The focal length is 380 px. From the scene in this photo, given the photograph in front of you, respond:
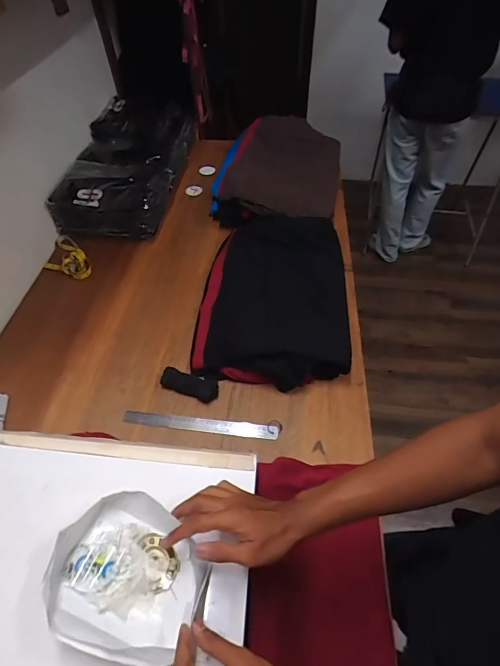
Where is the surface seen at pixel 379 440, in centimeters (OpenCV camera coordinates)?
(55.6, 45.9, 163.1)

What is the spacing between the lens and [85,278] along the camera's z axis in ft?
3.470

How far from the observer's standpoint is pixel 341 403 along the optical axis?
839 millimetres

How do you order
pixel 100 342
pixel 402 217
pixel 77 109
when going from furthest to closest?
pixel 402 217 → pixel 77 109 → pixel 100 342

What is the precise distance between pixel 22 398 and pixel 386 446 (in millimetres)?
1373

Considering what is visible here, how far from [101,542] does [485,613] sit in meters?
0.445

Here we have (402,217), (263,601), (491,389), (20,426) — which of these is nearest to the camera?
(263,601)

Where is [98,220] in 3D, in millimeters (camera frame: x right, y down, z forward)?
(-446, -333, 1122)

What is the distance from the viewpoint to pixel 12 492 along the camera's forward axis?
0.555 meters

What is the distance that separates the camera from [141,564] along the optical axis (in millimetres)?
494

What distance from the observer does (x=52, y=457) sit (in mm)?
584

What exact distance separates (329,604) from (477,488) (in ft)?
1.232

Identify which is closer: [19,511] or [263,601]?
[19,511]

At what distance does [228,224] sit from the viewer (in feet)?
3.966

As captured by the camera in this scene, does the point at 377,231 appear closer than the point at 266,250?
No

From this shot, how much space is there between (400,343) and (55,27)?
72.35 inches

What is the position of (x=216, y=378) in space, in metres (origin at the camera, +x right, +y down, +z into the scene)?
(-0.075, 0.104, 0.859)

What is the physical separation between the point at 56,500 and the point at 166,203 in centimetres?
98.4

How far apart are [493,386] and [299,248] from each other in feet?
4.222

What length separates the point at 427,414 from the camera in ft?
5.514

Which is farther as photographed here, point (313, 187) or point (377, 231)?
point (377, 231)

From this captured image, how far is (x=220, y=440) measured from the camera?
0.787 metres

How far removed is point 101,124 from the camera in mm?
1333
